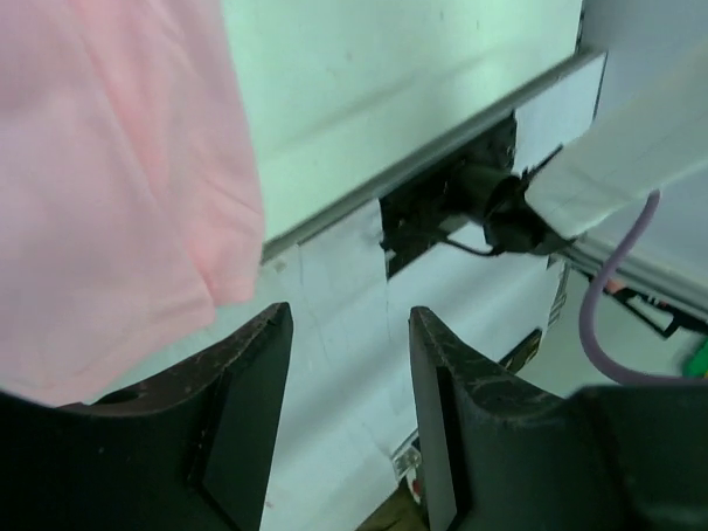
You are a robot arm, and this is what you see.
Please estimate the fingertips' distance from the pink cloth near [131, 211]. Approx. 19.5 centimetres.
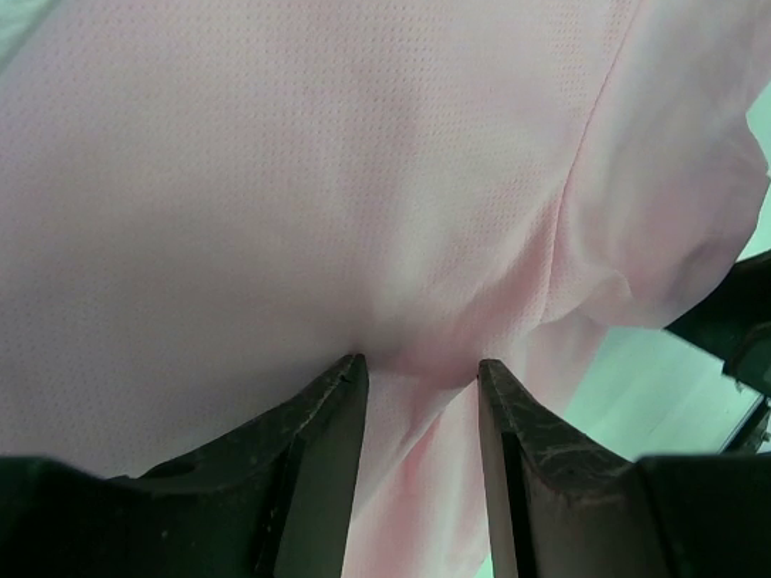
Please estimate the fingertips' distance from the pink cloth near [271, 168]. Approx. 6.6 centimetres.
